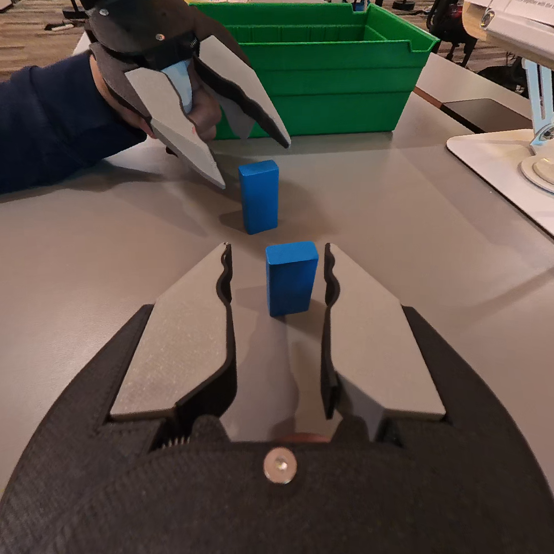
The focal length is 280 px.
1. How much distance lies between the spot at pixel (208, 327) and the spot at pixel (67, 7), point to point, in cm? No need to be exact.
approximately 627 cm
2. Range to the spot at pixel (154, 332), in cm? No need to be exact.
approximately 8 cm
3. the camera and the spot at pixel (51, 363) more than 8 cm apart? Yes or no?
yes
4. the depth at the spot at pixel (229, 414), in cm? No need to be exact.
approximately 17 cm
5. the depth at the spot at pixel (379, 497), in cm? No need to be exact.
approximately 5 cm
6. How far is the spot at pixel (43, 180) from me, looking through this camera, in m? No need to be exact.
approximately 0.29 m
